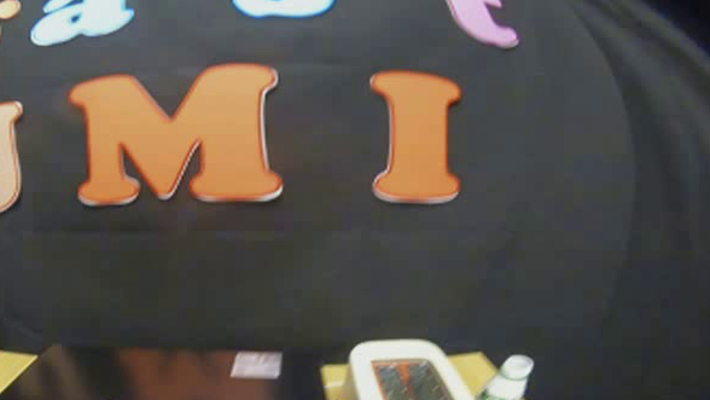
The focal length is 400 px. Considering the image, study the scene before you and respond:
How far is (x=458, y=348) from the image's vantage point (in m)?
0.817

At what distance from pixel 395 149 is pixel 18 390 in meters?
0.728

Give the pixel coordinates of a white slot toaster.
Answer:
[409, 386]

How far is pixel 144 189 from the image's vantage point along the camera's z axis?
2.074 feet

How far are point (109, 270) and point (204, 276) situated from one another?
196 millimetres

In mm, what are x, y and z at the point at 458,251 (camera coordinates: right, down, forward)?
(210, 107, 772)

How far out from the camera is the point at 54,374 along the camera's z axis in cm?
34.3

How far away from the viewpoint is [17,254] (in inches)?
23.33

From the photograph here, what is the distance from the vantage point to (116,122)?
60.4 centimetres

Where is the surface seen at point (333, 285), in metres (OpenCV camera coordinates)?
(-0.037, 0.183, 0.730)

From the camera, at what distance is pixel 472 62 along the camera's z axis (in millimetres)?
736

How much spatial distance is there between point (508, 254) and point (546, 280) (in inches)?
5.76

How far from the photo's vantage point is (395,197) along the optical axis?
0.729 meters

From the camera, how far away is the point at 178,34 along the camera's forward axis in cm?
61.2

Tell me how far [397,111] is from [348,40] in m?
0.171

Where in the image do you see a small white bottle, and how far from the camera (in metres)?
(502,392), 0.447 metres
